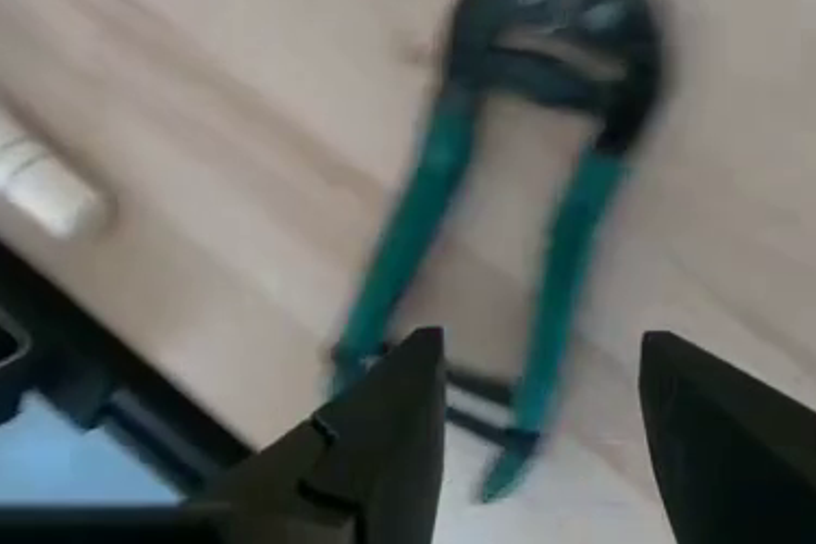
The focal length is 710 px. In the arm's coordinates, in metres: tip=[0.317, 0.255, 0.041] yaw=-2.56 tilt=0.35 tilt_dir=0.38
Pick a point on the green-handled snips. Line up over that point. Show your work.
Green-handled snips: pixel (577, 242)
Going straight down, the gripper lands at: (609, 265)
Error right in the image ≈ -0.004 m
Error up in the image ≈ 0.008 m
Image right, in the arm's axes = (cos(yaw), sin(yaw)) = (cos(-2.56), sin(-2.56)) = (-0.836, -0.549)
Image up, in the arm's axes = (-sin(yaw), cos(yaw)) = (0.549, -0.836)
Move = error right × image right + error up × image up = -0.004 × (-0.836, -0.549) + 0.008 × (0.549, -0.836) = (0.008, -0.004) m
Goal = tip + move = (0.317, 0.255) + (0.008, -0.004) = (0.325, 0.251) m
Distance to move = √(0.008² + (-0.004)²) = 0.009 m
Lined up already (within 0.02 m)? 0.009 < 0.02, so yes
